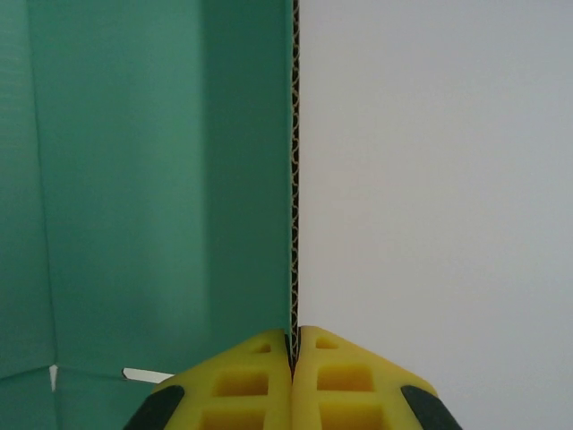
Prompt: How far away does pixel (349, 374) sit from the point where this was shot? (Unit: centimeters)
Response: 7.1

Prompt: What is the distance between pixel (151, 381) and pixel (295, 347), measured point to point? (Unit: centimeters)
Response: 5.1

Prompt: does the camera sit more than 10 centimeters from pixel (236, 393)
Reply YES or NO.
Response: NO

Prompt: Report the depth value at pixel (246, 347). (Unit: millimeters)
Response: 80

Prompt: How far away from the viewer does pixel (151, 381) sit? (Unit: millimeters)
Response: 102

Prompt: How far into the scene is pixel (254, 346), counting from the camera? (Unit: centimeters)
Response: 8.0

